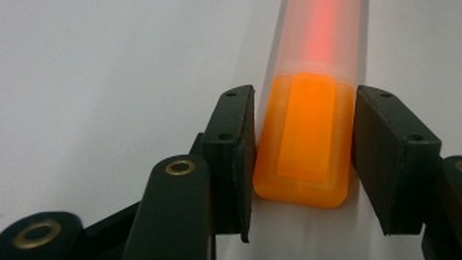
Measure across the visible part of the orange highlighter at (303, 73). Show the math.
Actual size ≈ 2.5 cm
Edge pixels: (274, 71), (355, 77)
Apparent size = √((355 - 274)² + (77 - 71)²) = 81 px
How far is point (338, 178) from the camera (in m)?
0.08
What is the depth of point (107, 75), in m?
0.12
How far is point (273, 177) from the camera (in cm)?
8.2
